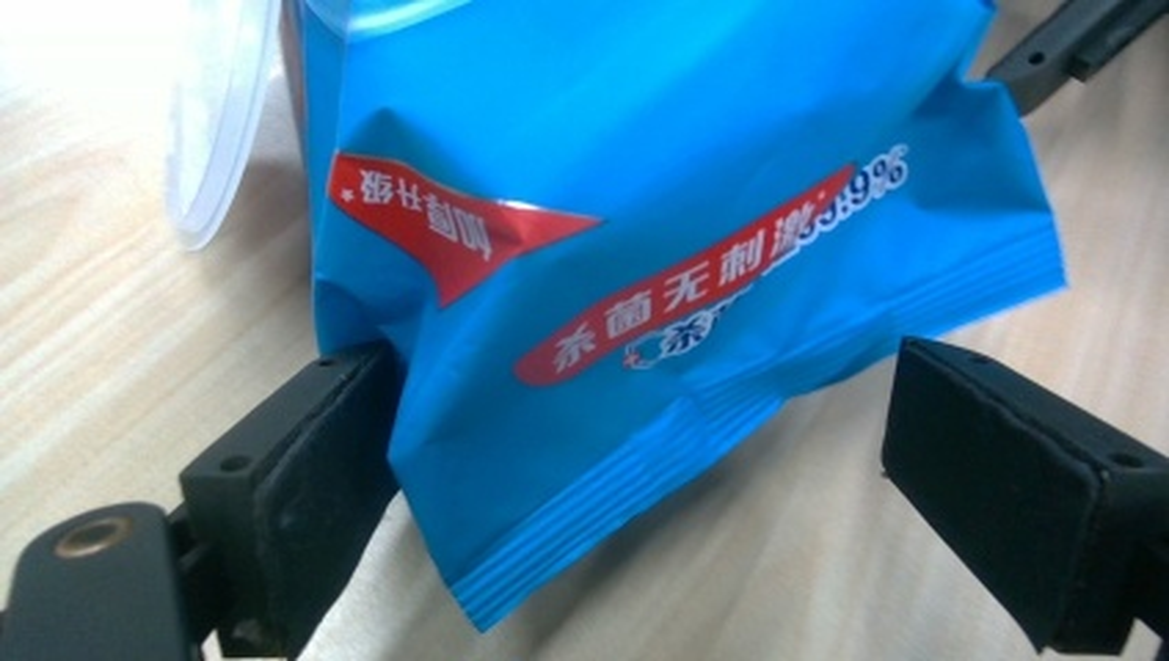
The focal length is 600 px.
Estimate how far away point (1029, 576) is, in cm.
6.9
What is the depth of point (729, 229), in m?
0.075
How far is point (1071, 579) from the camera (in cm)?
6.3
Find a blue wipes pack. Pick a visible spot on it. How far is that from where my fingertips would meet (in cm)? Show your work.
Where the fingertips would meet: at (636, 370), depth ≈ 11.4 cm
Blue wipes pack: at (660, 199), depth ≈ 6.8 cm
Ahead = object depth - fingertip depth = 6.8 - 11.4 = -4.6 cm
Right of the fingertips ≈ -0.1 cm
Down from the fingertips ≈ -2.2 cm
Straight-line distance = sqrt(ahead^2 + right^2 + down^2) = sqrt((-4.6)^2 + (-0.1)^2 + (-2.2)^2) = 5.1 cm
